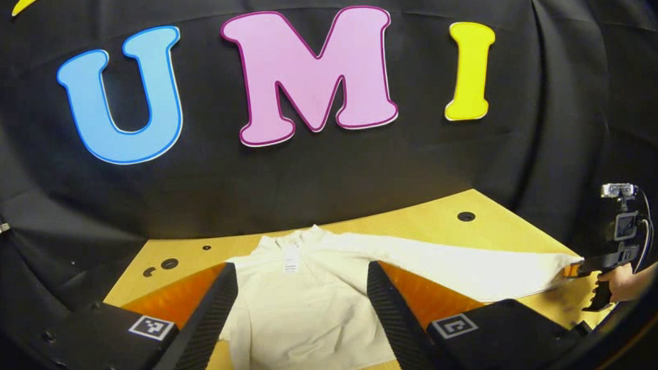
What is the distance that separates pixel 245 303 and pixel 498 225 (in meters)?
0.678

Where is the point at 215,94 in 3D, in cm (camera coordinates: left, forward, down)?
(22.2, 44.3, -19.8)

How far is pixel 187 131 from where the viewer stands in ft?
1.538

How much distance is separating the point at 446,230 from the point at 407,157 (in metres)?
0.252

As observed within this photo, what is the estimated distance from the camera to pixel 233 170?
1.811 ft

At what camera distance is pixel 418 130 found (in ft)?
1.971

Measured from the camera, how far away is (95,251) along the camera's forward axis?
1.830ft

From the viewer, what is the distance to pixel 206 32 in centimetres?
37.1

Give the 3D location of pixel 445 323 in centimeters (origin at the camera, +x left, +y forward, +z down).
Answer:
(-4.4, 7.7, 6.0)

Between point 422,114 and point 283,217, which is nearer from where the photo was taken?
point 422,114

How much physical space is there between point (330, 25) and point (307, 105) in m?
0.194

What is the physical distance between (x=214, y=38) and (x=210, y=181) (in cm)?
35.8

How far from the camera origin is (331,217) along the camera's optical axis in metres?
0.712

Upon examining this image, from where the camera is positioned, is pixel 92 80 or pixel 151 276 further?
pixel 151 276

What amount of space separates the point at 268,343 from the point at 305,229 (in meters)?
0.404

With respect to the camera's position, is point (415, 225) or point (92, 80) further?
point (415, 225)

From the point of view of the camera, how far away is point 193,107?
17.51 inches

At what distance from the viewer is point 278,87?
467 millimetres

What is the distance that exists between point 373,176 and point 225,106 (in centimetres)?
40.0

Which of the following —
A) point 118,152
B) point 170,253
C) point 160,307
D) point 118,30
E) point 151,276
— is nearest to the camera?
point 160,307

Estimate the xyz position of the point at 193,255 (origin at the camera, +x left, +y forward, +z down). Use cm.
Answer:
(36.6, 62.9, 23.5)

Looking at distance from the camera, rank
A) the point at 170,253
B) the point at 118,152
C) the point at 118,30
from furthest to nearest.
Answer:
the point at 170,253 → the point at 118,152 → the point at 118,30

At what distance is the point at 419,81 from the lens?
52.8 cm
